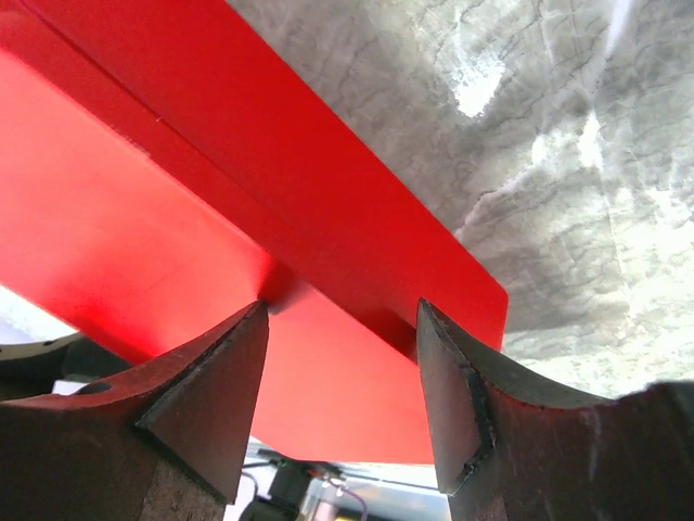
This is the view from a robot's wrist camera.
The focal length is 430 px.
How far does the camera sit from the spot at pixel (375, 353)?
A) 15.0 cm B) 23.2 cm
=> A)
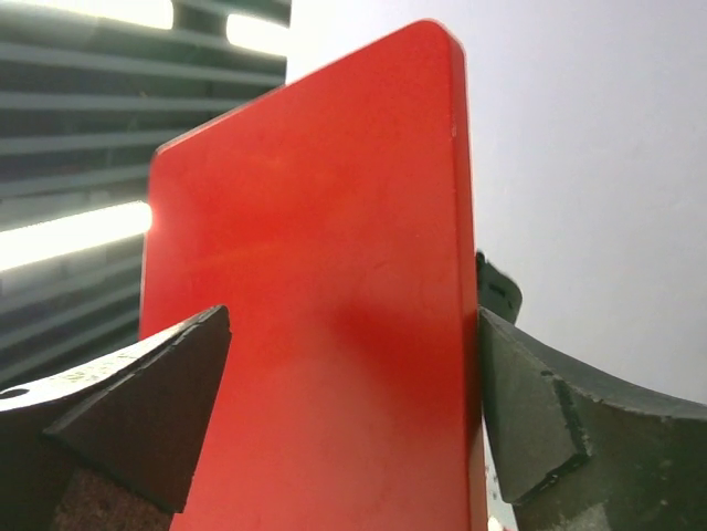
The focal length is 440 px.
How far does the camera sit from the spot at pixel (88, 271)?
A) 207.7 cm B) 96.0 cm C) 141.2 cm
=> A)
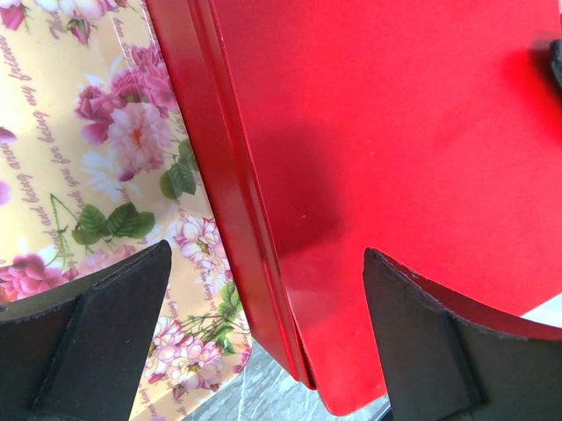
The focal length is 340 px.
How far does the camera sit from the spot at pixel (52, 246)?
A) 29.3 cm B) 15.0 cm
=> B)
